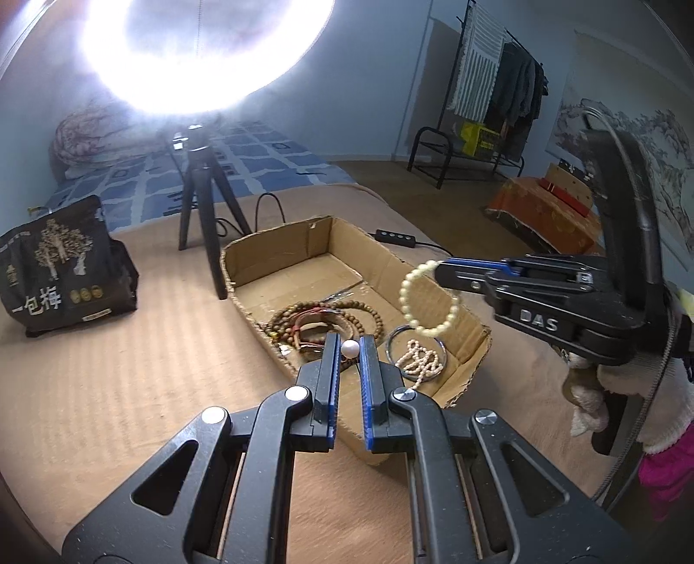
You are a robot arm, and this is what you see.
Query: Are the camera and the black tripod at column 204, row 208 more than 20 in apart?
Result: No
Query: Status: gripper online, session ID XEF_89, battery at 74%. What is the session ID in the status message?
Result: The session ID is XEF_89.
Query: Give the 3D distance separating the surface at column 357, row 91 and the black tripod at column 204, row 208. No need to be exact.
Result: Approximately 67 in
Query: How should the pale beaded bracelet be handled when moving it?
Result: Grip it gently by a few beads and avoid pulling hard, so the string doesn't snap.
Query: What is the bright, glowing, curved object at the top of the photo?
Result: It is a lit ring light.
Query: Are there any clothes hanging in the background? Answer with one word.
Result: Yes
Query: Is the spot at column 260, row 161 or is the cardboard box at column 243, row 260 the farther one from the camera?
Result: The spot at column 260, row 161
